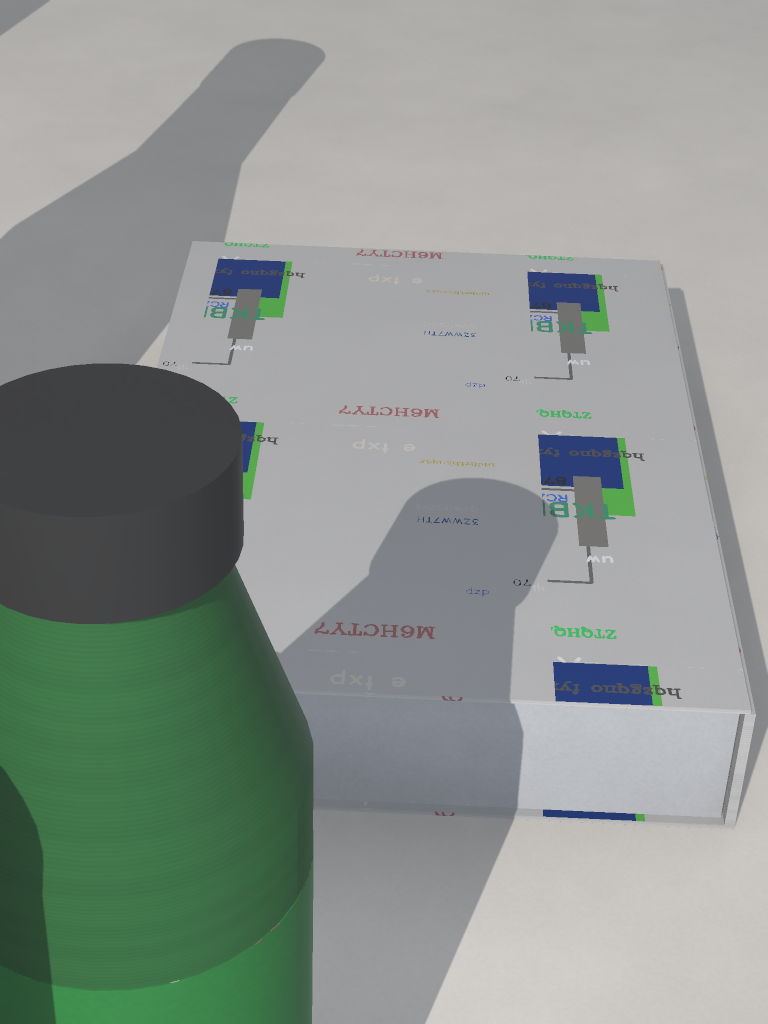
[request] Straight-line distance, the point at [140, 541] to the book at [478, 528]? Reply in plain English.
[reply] The vector from the point at [140, 541] to the book at [478, 528] has a length of 20.3 cm.
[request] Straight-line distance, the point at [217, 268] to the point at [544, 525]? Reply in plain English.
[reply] The vector from the point at [217, 268] to the point at [544, 525] has a length of 13.8 cm.
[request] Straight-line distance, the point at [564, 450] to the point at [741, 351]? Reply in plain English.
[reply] The vector from the point at [564, 450] to the point at [741, 351] has a length of 12.2 cm.
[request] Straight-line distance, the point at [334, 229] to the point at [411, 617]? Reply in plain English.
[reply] The vector from the point at [334, 229] to the point at [411, 617] has a length of 23.9 cm.
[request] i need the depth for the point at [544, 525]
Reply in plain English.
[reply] The camera is separated from the point at [544, 525] by 37.6 cm.
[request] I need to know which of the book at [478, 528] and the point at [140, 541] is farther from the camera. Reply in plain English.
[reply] Given the book at [478, 528] and the point at [140, 541], the farther one from the lens is the book at [478, 528].
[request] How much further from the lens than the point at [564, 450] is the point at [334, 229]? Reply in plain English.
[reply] Behind the point at [564, 450], at a greater camera distance, sits the point at [334, 229], by 16.0 cm.
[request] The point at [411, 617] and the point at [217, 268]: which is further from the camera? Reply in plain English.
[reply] Ranking the point at [411, 617] and the point at [217, 268] by depth, the farther comes out as the point at [217, 268].
